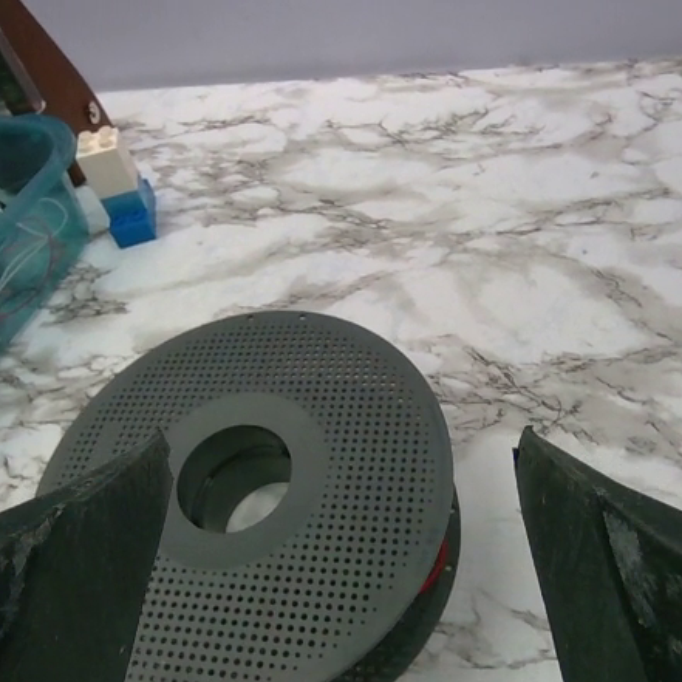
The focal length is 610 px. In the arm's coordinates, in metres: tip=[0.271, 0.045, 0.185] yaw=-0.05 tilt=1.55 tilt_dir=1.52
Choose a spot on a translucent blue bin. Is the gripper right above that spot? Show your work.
Translucent blue bin: pixel (16, 231)
Going straight down, the gripper lands at: (400, 598)
Gap right in the picture ≈ -0.260 m
Gap up in the picture ≈ 0.269 m
Picture right, in the arm's axes = (cos(yaw), sin(yaw)) = (cos(-0.05), sin(-0.05)) = (0.999, -0.050)
Picture up, in the arm's axes = (-sin(yaw), cos(yaw)) = (0.050, 0.999)
Move = gap right · picture right + gap up · picture up = -0.260 · (0.999, -0.050) + 0.269 · (0.050, 0.999) = (-0.246, 0.282) m
Goal = tip + move = (0.271, 0.045) + (-0.246, 0.282) = (0.025, 0.327) m
Distance to move = √((-0.246)² + 0.282²) = 0.374 m
Lined up (within 0.02 m)? 0.374 ≥ 0.02, so no
